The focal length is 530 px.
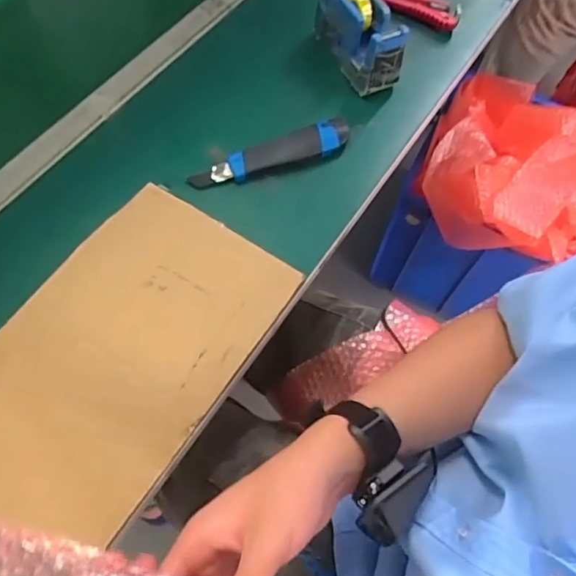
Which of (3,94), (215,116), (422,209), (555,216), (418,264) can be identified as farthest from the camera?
(3,94)

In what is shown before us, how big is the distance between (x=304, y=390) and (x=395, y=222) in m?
0.598

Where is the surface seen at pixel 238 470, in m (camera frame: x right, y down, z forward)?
(-0.052, 0.191, 0.558)

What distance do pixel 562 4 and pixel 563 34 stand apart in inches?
3.30

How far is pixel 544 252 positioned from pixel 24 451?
84.3 centimetres

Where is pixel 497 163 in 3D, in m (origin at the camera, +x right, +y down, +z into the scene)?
(0.367, -0.218, 0.939)

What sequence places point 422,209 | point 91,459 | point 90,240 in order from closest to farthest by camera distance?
point 91,459, point 90,240, point 422,209

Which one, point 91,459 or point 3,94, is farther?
point 3,94

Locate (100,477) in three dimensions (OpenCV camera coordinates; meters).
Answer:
(-0.151, 0.152, 0.423)

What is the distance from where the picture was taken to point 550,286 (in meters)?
0.415

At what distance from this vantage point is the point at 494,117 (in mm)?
1066

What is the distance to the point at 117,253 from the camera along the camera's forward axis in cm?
50.7

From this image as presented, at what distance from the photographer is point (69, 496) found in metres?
0.414

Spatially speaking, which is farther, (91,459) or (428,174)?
(428,174)

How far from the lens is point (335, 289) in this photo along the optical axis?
131.6 centimetres

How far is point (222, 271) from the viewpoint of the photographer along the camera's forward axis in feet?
1.656

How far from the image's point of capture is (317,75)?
2.342ft

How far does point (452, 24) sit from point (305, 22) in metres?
0.215

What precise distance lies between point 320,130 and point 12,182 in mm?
330

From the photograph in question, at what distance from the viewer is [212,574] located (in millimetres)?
340

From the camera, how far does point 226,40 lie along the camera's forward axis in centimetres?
72.2

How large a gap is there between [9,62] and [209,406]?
1.683 metres

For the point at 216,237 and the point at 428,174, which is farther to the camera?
the point at 428,174
